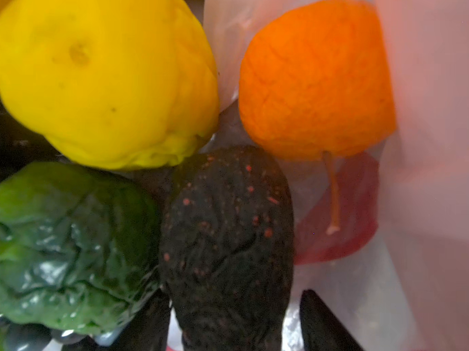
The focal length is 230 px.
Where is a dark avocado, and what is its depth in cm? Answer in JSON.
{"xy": [227, 247], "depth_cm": 6.6}
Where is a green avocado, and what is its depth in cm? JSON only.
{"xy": [62, 244], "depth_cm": 6.7}
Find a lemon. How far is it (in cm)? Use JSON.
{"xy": [101, 71], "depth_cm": 6.1}
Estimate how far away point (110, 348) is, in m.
0.064
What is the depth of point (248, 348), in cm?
6.8
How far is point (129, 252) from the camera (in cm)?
8.1
